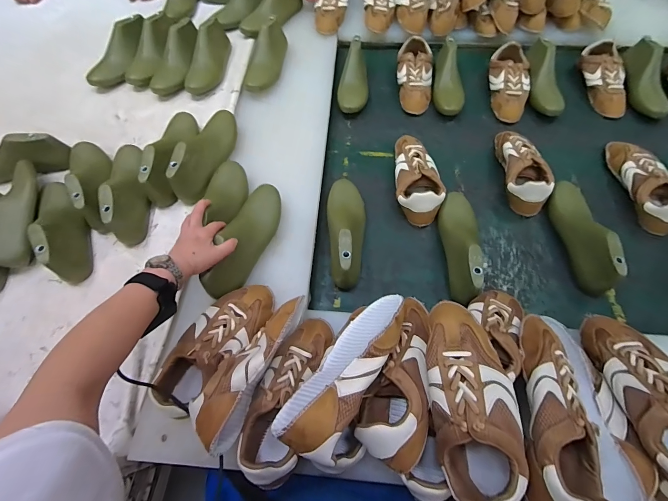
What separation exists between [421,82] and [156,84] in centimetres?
69.2

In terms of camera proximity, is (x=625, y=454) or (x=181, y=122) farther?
(x=181, y=122)

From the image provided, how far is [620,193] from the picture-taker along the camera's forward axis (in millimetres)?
686

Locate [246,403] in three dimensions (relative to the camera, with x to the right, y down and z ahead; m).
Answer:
(-0.126, 0.220, 0.445)

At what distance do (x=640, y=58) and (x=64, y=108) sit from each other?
1506 millimetres

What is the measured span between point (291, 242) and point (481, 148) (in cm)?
52.6

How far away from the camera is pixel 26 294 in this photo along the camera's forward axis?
1.882 feet

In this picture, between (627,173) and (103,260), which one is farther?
(627,173)

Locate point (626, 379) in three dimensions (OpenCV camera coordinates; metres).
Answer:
(0.391, 0.173, 0.413)

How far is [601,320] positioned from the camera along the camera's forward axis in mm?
486

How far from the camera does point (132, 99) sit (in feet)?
2.715

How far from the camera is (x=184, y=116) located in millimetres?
733

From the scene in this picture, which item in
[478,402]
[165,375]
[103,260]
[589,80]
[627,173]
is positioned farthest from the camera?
[589,80]

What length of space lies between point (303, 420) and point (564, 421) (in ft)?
1.005

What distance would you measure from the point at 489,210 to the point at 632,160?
33.2 centimetres

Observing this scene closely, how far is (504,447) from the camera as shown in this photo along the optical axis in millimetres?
343

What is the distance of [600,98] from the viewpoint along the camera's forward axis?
0.799m

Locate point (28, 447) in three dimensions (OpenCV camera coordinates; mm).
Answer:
(-223, 144, 226)

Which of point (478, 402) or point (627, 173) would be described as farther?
point (627, 173)

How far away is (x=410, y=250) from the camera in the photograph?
0.657 m

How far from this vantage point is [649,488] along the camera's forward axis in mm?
380

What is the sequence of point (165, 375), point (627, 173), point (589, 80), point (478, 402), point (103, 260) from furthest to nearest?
point (589, 80)
point (627, 173)
point (103, 260)
point (165, 375)
point (478, 402)

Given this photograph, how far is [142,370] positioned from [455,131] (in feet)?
2.800
